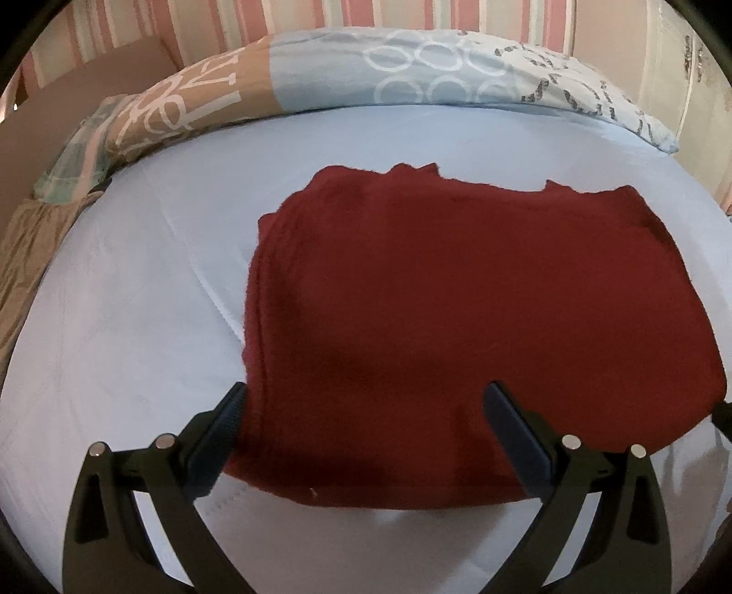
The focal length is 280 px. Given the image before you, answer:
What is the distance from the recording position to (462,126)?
0.38m

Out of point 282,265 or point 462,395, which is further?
point 282,265

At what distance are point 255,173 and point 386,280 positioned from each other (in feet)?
0.94

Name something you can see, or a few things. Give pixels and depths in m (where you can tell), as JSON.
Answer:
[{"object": "patterned pillow", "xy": [411, 77], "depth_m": 0.406}, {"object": "wall", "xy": [320, 18]}]

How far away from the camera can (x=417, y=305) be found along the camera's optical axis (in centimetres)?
15.1

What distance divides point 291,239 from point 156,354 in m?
0.15

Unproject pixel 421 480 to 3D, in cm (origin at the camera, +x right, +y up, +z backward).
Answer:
(2.5, -8.2, -10.9)

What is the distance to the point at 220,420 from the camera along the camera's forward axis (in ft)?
0.27

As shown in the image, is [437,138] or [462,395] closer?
[462,395]

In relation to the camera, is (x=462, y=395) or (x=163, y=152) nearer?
(x=462, y=395)

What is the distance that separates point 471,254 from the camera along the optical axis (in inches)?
6.86

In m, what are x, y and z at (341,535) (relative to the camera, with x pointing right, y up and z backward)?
(-0.013, -0.129, -0.115)

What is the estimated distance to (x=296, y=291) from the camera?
0.15 m

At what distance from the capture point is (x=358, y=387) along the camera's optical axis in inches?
5.00

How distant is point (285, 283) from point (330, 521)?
13.8cm

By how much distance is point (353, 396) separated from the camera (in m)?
0.12

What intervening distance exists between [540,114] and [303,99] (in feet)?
1.64

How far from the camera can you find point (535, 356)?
5.22 inches
